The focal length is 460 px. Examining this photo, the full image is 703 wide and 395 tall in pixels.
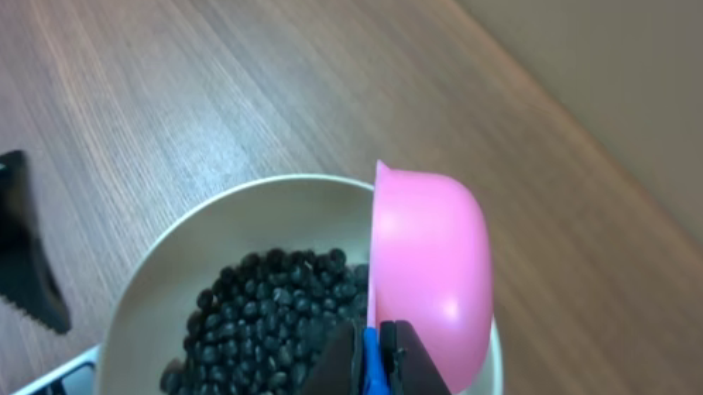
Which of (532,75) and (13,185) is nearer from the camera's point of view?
(13,185)

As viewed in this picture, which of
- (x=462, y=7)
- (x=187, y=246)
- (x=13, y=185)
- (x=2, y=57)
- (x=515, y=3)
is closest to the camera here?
(x=13, y=185)

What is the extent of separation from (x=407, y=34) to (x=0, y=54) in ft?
1.130

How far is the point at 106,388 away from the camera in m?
0.190

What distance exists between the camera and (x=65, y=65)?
0.376 metres

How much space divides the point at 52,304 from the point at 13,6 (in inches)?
13.15

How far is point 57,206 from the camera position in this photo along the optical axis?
0.321 m

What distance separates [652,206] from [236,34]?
15.60 inches

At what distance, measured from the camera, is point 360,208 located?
24.7 centimetres

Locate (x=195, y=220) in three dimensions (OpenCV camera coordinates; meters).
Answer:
(-0.074, 0.011, 0.223)

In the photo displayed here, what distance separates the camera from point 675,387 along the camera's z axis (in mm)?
310

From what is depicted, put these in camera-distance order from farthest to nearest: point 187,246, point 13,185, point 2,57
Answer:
point 2,57 > point 187,246 > point 13,185

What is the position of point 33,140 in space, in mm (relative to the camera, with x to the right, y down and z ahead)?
(-231, -42, 342)

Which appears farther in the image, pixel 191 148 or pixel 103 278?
pixel 191 148

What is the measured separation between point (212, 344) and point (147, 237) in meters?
0.114

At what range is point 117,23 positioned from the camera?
0.403 metres

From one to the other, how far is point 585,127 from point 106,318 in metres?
0.409

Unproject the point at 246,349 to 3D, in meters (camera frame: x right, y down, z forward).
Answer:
(-0.052, 0.076, 0.237)

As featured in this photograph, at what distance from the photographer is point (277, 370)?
234mm

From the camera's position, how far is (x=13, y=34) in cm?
38.4

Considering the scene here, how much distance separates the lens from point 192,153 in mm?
352

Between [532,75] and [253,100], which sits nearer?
[253,100]

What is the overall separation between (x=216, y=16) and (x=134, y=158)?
162 millimetres
